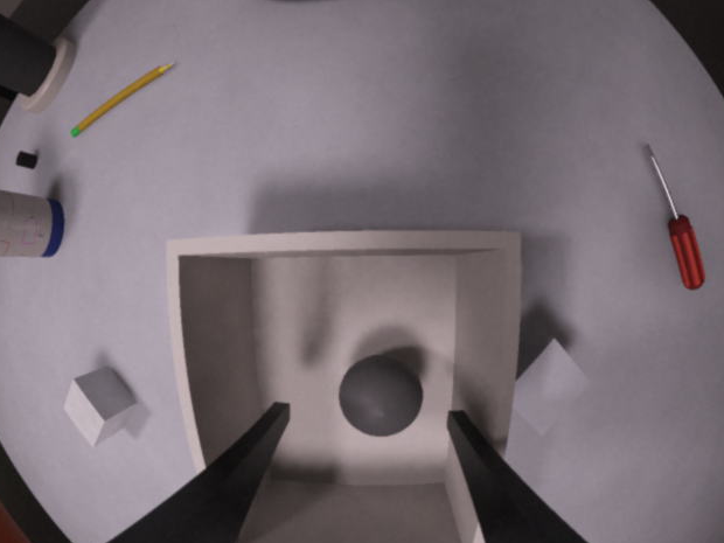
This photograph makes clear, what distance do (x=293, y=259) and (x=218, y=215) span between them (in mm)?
57

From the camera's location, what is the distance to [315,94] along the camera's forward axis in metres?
0.178

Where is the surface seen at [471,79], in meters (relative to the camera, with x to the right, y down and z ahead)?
(0.069, -0.123, 0.172)

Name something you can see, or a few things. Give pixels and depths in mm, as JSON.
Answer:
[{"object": "ball", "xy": [381, 395], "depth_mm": 134}, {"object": "pen", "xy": [120, 98], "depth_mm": 180}, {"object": "block", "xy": [98, 404], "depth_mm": 156}, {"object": "bin", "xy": [303, 360], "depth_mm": 178}, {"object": "screwdriver", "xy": [681, 237], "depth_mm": 149}, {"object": "cap", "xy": [27, 160], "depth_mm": 180}]

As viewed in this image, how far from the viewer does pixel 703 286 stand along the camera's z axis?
0.163 meters

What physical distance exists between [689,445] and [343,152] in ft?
1.366

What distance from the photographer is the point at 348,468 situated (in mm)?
178

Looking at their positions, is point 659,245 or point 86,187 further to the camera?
point 86,187

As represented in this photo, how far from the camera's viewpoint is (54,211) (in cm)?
17.9

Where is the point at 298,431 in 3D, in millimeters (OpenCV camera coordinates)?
(-40, 99, 179)

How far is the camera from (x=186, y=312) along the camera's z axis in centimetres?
11.0

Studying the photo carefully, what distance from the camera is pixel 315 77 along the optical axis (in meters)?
0.177

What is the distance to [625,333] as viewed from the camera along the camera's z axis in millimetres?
169

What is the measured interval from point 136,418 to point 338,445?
163 mm

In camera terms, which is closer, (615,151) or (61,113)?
(615,151)

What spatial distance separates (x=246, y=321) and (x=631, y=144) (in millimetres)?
291

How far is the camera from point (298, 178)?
179 millimetres
